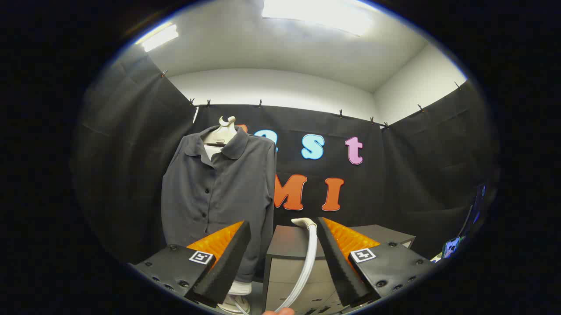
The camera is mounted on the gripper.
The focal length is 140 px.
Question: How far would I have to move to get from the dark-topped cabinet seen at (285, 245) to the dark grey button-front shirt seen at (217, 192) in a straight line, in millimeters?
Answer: About 310mm

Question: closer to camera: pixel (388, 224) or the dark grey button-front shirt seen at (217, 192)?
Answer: The dark grey button-front shirt seen at (217, 192)

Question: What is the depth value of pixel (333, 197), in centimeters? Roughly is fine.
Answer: About 114cm

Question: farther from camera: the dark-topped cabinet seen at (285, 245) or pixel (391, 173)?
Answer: Pixel (391, 173)

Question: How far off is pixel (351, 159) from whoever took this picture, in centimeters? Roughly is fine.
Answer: About 122cm

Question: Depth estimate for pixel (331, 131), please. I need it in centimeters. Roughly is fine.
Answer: About 130cm

